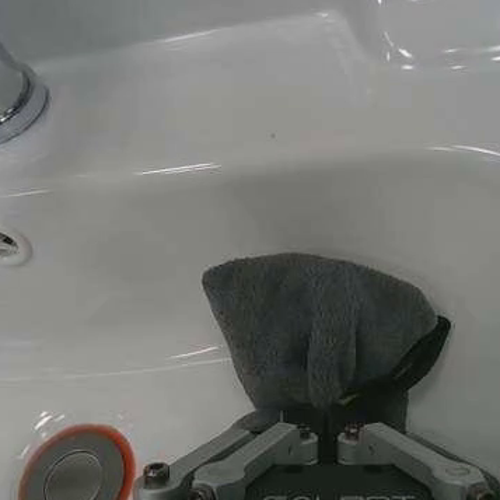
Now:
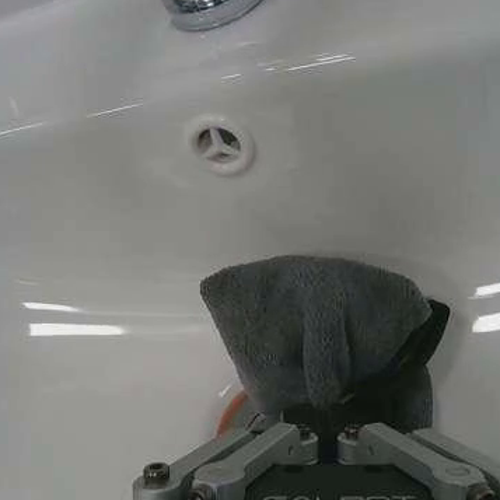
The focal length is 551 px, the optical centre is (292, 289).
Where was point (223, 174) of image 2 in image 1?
[4, 265]
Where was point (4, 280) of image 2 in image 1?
out of view
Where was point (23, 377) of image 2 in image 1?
out of view
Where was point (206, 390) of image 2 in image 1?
[5, 452]
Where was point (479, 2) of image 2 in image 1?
[198, 144]
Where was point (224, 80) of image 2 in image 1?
out of view
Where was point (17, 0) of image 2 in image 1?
out of view
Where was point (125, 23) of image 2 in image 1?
out of view
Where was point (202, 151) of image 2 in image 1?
out of view
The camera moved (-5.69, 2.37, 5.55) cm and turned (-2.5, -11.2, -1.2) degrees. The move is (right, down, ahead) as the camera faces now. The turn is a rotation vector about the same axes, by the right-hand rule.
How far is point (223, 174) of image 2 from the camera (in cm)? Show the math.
Match in image 1: (4, 265)
Lens distortion: small
Corrected for the turn = (4, 265) rotated by (2.5, 11.2, 1.2) degrees = (130, 239)
Shift in x = 130 - 223 = -93 px
Pixels from centre = 130 - 292 = -162 px
Depth = (focal length * move right - pixels from centre * move ahead) / shift = (551 * (-5.69) - (-162) * 5.55) / (-93) = (-3135.19 - (-899.1)) / (-93) = -2236.09 / (-93) = 24.0 cm
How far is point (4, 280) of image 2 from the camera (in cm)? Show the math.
Match in image 1: out of view, so can't triangulate
Depth by eye: about 29.2 cm
